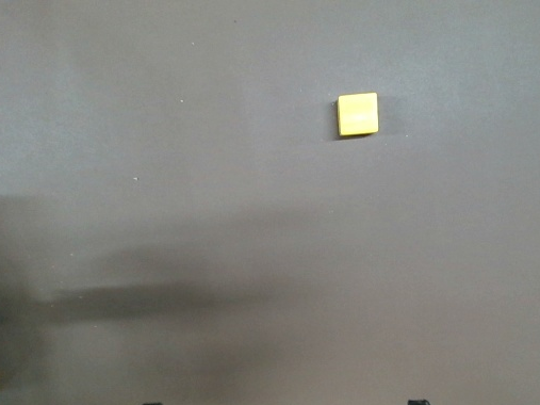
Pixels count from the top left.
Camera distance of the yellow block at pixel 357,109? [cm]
55.1
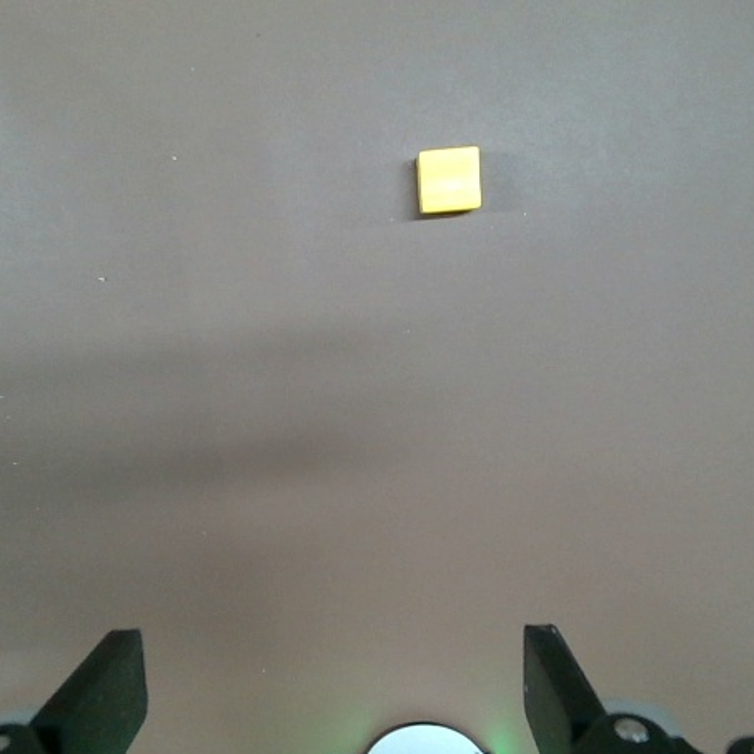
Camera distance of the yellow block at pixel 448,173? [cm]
55.3
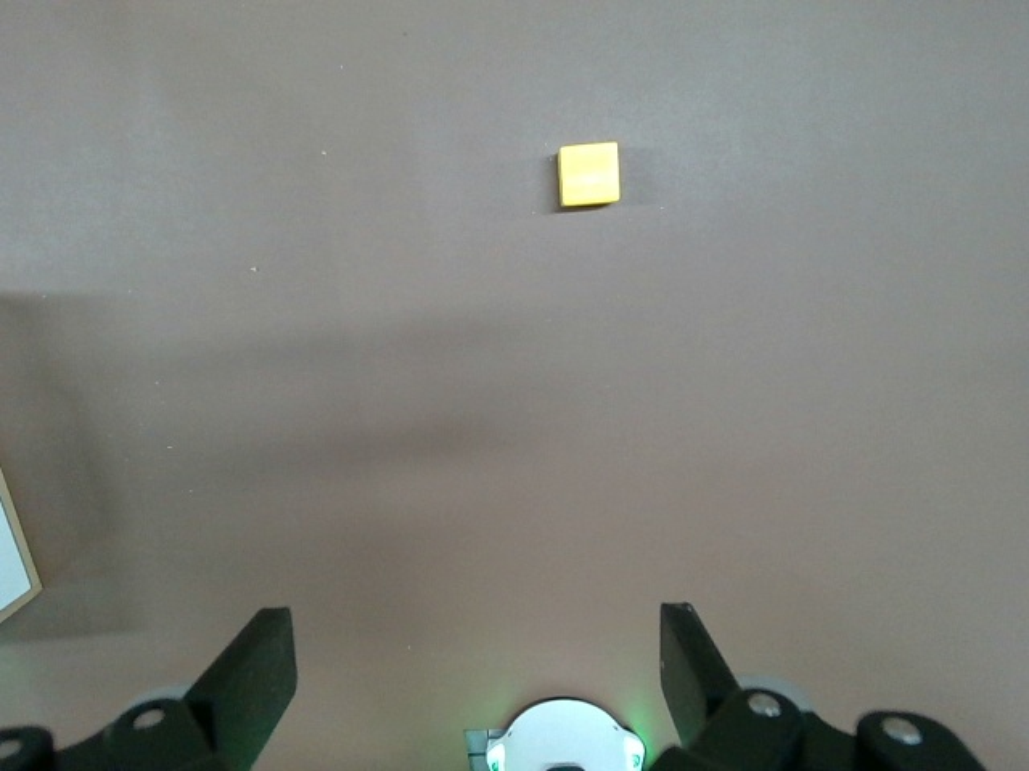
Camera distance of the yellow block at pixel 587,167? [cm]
55.4
